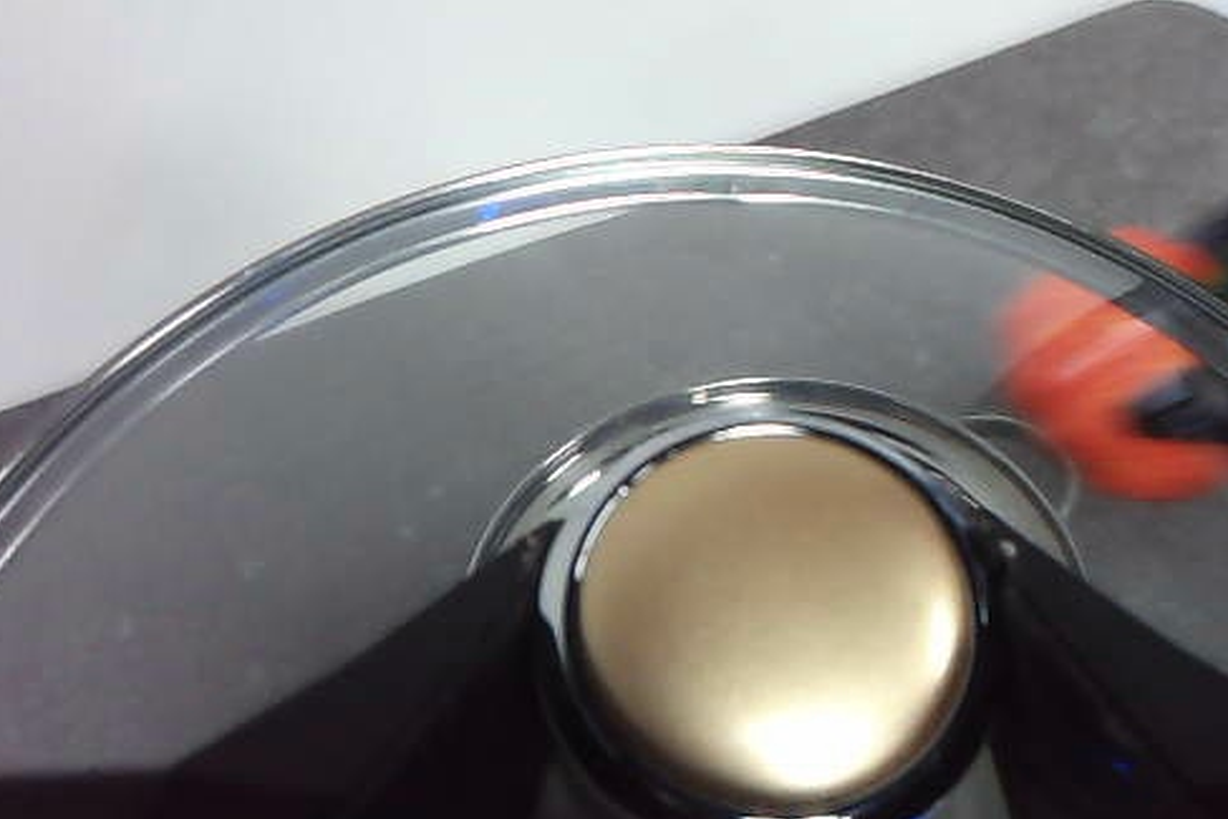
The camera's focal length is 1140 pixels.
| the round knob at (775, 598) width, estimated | 4 cm |
